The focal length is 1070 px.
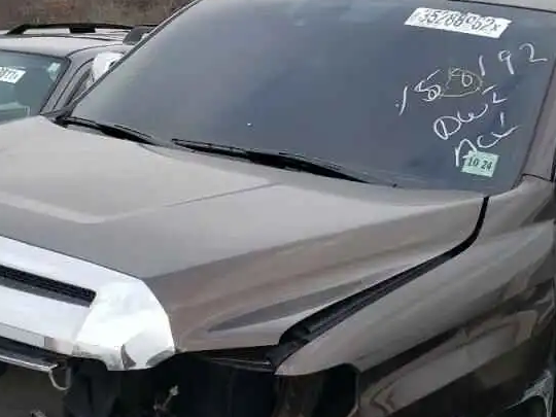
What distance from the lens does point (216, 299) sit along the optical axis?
87.9 inches

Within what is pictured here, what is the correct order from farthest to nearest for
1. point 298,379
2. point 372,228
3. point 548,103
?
point 548,103, point 372,228, point 298,379

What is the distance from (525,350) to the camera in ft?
8.82

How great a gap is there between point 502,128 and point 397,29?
57 centimetres

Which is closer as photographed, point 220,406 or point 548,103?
point 220,406

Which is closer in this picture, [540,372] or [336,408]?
[336,408]

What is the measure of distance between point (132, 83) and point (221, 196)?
1.17 meters

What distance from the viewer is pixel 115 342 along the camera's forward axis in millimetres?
2072

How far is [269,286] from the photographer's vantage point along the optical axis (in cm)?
232

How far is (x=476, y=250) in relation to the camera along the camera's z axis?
2.67 metres

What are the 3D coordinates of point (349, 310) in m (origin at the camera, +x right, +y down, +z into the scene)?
(0.16, 0.23, 2.37)

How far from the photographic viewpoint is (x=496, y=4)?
3512 mm

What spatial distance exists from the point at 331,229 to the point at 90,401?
0.70 m

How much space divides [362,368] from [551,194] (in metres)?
0.98

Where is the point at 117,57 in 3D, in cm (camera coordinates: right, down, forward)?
(-88, -82, 594)

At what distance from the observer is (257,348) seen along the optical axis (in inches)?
87.0

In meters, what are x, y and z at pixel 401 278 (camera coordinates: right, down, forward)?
(0.29, 0.16, 2.51)

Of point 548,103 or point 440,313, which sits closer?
point 440,313

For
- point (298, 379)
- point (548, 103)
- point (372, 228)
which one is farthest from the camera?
point (548, 103)

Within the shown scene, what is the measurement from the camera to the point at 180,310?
7.10ft

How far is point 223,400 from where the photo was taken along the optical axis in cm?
230

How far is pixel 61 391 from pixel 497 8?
190 cm

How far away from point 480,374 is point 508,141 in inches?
31.1
